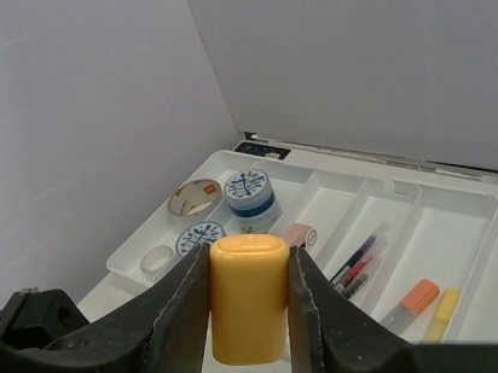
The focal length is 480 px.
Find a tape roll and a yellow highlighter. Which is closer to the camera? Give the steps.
Tape roll: pixel (198, 194), depth ≈ 72.3 cm
Yellow highlighter: pixel (249, 263), depth ≈ 13.0 cm
Compare the depths: 13.0 < 72.3
Closer: yellow highlighter
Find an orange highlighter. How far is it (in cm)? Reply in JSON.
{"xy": [423, 293], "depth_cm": 49.9}
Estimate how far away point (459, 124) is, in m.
0.64
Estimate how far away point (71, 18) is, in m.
0.62
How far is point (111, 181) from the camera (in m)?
0.72
